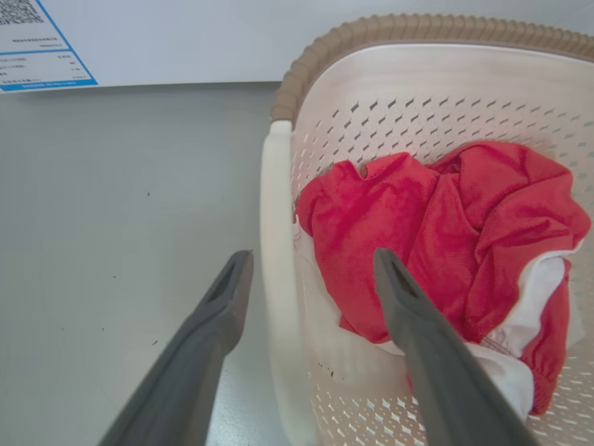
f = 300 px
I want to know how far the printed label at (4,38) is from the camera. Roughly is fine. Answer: around 20 cm
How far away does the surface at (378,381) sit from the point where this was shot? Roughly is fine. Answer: around 24 cm
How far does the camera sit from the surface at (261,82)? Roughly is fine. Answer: around 30 cm
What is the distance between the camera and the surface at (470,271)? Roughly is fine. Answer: around 21 cm
